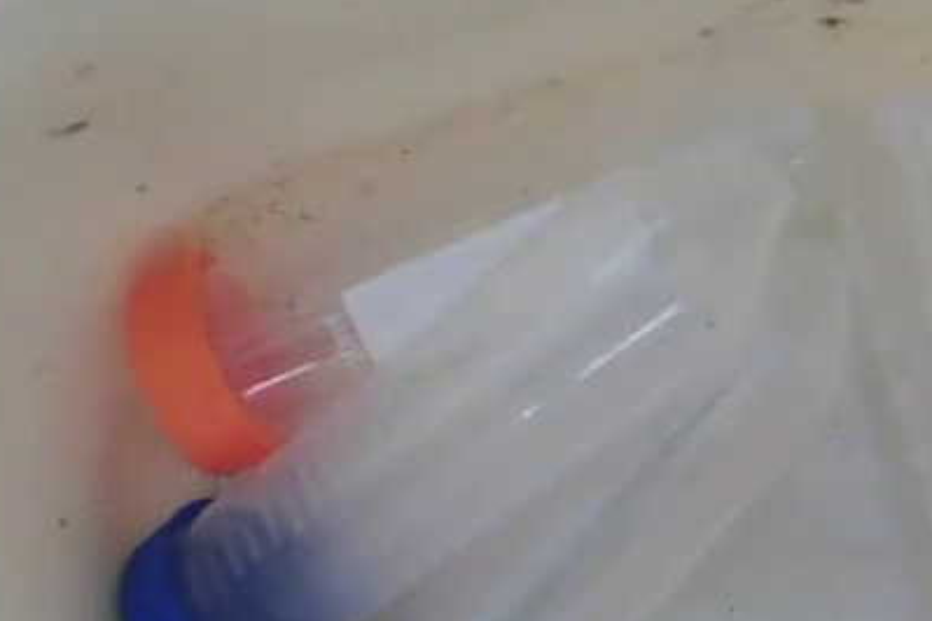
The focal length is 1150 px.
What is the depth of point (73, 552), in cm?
17.1
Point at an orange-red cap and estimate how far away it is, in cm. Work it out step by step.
Pixel: (197, 407)
Edge pixels: (150, 256), (235, 469)
Apparent size = √((235 − 150)² + (469 − 256)²) = 229 px
True size ≈ 3.5 cm
Distance from the camera = focal length × true size / apparent size = 1150 × 3.5 / 229 = 17.6 cm
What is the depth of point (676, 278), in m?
0.173
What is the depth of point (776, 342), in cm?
17.4
